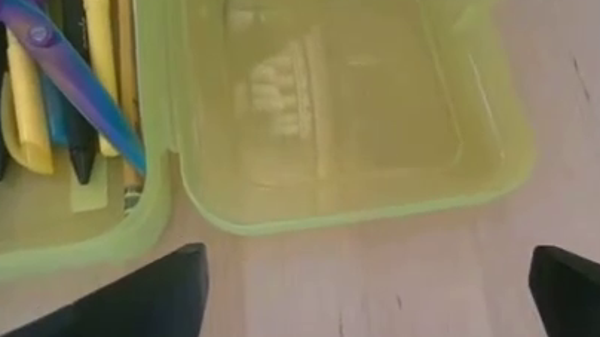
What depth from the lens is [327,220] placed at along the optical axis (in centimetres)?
19.6

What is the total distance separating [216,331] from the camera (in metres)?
0.180

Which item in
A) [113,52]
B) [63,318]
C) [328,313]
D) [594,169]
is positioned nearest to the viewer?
[63,318]

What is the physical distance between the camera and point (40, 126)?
0.670ft

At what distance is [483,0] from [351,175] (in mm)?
116

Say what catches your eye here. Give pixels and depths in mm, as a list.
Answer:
- purple-handled scissors (6, 12): 217 mm
- hinged lid (333, 72): 224 mm

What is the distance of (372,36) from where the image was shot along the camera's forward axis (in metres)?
0.231

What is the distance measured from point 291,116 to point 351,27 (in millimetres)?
56

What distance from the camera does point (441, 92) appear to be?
0.219 metres

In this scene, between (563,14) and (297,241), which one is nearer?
(297,241)

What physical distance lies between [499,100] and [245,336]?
0.150 metres

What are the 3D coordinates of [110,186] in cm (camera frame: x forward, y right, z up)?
(20.5, -7.9, -0.8)

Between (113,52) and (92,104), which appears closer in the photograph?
(92,104)

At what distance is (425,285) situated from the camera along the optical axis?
185mm

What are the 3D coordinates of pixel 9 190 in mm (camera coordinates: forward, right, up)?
(205, -120, -9)

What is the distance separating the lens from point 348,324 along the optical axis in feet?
0.591

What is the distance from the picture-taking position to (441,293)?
7.24 inches

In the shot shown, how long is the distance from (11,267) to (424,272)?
0.161 m
